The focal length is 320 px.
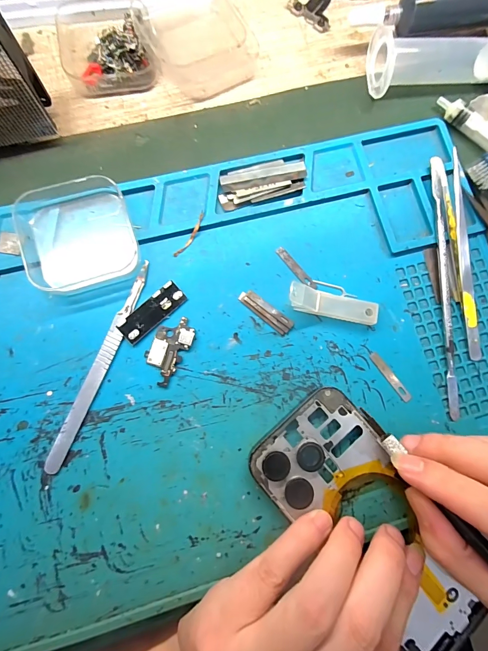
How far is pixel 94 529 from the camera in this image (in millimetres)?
179

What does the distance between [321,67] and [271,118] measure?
0.061 m

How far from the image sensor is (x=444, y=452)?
0.160 m

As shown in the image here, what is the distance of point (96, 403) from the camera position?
18.8 centimetres

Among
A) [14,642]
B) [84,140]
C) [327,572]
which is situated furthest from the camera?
[84,140]

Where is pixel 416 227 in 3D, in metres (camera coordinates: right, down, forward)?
(0.118, -0.067, 0.215)

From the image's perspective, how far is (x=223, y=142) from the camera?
0.221m

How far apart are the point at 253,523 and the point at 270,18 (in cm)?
35.1

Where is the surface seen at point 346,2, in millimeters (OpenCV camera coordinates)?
(80, -252, 243)

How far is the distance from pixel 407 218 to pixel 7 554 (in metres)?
0.313

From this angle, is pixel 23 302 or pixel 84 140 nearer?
pixel 23 302

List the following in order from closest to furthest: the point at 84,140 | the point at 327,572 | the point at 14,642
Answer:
the point at 327,572, the point at 14,642, the point at 84,140

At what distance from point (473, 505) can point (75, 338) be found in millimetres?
221

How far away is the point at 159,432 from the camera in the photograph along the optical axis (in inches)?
7.41

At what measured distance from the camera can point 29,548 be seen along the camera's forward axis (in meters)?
0.175

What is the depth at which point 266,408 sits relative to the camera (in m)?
0.194

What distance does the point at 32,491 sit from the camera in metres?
0.180

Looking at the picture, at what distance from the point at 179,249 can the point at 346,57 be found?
0.197 metres

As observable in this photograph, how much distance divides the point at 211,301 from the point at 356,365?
10.0 centimetres

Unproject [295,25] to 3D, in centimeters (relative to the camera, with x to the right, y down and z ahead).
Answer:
(3.9, -22.9, 23.7)

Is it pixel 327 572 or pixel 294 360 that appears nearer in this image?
pixel 327 572

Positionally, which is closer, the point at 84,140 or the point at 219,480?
the point at 219,480

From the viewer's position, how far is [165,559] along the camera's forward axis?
0.178 m
